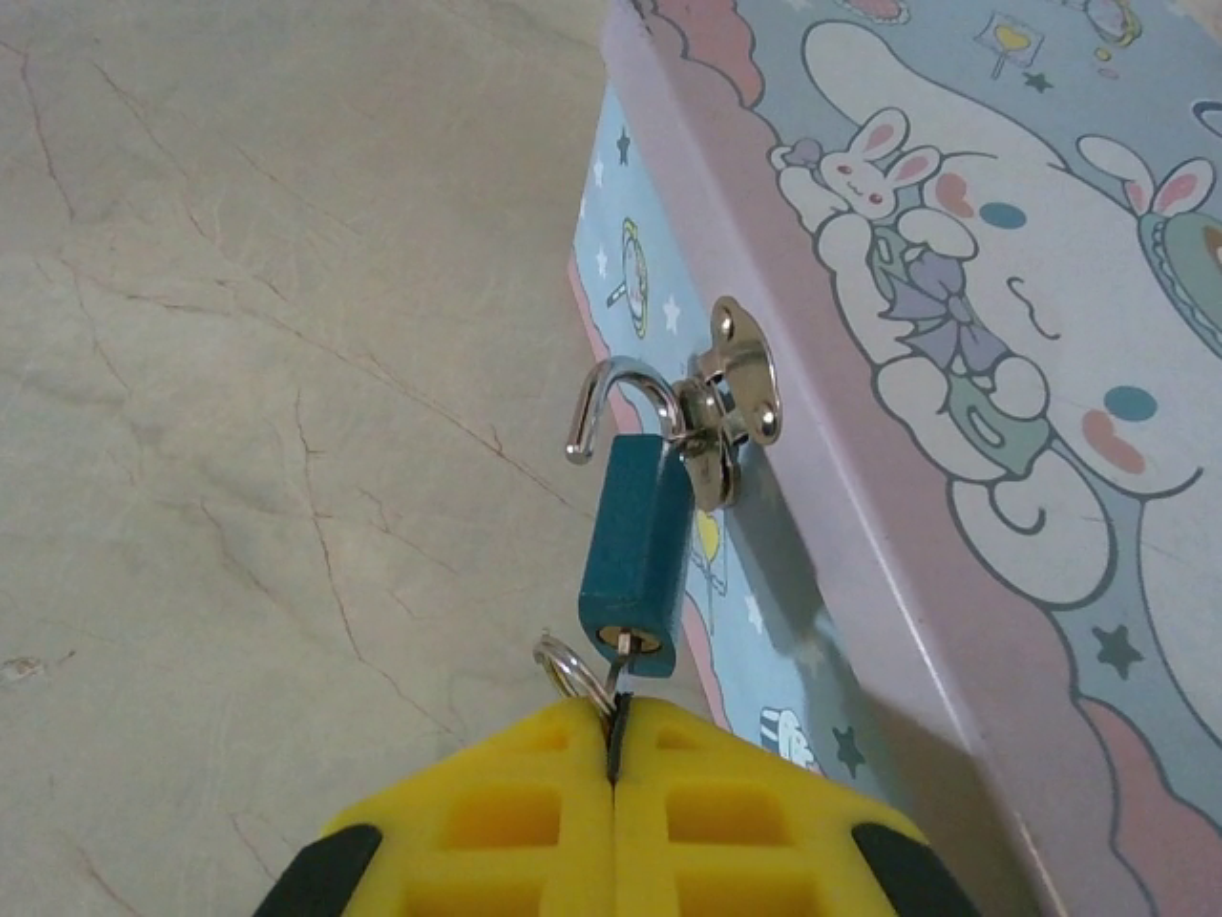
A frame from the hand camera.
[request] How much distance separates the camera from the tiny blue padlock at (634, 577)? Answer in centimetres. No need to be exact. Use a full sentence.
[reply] The tiny blue padlock at (634, 577) is at a depth of 9 centimetres.
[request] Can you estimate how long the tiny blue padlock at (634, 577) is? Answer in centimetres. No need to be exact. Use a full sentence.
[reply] Measured end to end, the tiny blue padlock at (634, 577) is approximately 3 centimetres.
